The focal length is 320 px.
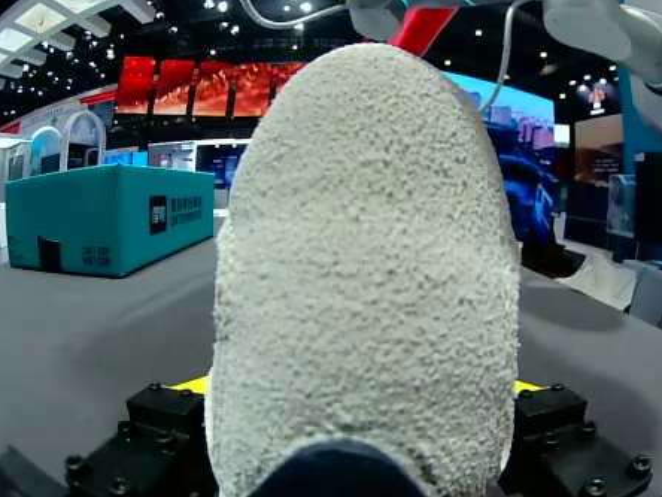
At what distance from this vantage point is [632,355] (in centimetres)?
15.5

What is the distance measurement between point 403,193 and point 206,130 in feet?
20.65

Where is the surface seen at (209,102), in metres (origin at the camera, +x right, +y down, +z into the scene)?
(-2.412, -2.801, 5.331)

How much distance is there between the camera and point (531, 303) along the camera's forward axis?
0.30m

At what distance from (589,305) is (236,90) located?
637.0cm

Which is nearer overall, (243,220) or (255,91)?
(243,220)

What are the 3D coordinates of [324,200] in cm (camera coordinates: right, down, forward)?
(-0.1, -0.8, 5.3)

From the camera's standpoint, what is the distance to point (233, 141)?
5515 mm

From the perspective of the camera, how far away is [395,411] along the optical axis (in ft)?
0.15

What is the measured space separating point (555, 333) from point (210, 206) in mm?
660

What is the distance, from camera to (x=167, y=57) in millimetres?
4907

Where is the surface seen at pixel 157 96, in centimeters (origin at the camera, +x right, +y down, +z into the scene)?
(-354.6, -300.5, 508.0)

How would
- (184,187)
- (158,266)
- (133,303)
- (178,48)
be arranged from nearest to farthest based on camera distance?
(133,303) → (158,266) → (184,187) → (178,48)

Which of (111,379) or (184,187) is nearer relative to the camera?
(111,379)

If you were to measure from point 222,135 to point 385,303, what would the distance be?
20.370ft

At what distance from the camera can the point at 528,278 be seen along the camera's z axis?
0.41 meters

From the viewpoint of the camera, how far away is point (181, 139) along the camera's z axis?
5.34 meters

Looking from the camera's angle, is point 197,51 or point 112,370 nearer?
point 112,370

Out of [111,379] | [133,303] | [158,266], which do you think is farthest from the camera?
[158,266]

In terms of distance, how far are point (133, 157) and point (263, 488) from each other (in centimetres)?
663.6

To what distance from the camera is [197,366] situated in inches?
6.88

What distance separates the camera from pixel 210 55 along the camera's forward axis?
5123 millimetres

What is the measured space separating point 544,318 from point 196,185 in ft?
1.96
